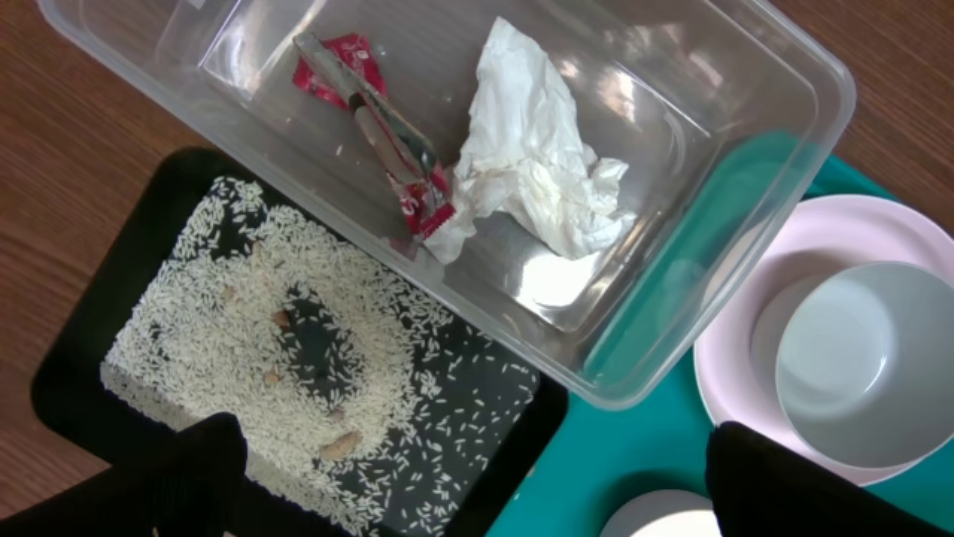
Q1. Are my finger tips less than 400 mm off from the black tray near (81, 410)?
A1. yes

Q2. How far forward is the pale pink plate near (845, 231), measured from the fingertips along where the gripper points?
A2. 21.7 cm

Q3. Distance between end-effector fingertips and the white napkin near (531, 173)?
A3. 19.2 cm

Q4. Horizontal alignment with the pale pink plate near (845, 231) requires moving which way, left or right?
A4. right

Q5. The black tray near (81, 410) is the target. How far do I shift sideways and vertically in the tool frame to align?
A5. left: 25.9 cm, then down: 14.7 cm

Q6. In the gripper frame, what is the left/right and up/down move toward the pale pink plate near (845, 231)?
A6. right: 23.5 cm, then down: 4.1 cm

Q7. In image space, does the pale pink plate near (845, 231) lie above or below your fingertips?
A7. above

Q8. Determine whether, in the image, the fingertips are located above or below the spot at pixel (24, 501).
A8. above

